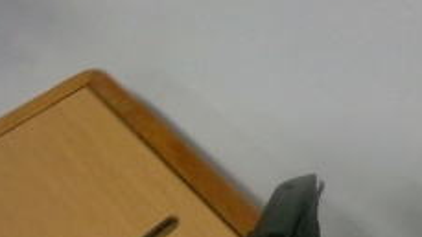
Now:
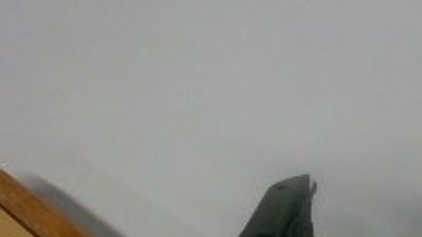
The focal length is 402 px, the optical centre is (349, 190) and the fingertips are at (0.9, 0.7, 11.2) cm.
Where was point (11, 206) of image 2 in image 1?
[123, 112]
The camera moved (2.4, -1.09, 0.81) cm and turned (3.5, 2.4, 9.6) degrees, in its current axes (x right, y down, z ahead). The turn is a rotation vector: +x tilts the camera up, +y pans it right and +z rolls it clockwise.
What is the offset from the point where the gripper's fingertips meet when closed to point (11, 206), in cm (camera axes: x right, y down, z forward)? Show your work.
In image 1: (123, 112)
Lens distortion: small
Without the rotation = (123, 112) rotated by (-3.5, -2.4, -9.6) degrees = (94, 176)
Disparity in x = 94 − 11 = 83 px
Pixels from centre = 94 − 349 = -255 px
Depth = (focal length × move right − pixels from centre × move ahead) ÷ disparity = (402 × 2.4 − (-255) × 0.81) ÷ 83 = (964.8 − (-206.55)) ÷ 83 = 1171.35 ÷ 83 = 14.1 cm
Right of the camera = (x − centre x) × depth ÷ focal length = (11 − 349) × 14.1 ÷ 402 = -11.9 cm
Down from the camera = (y − centre y) × depth ÷ focal length = (206 − 190) × 14.1 ÷ 402 = 0.6 cm
Offset = (right, down, depth) − fingertips = (-11.9, 0.6, 14.1) − (0.9, 0.7, 11.2) = (-12.8, -0.1, 2.9) cm
Between the fingers? no
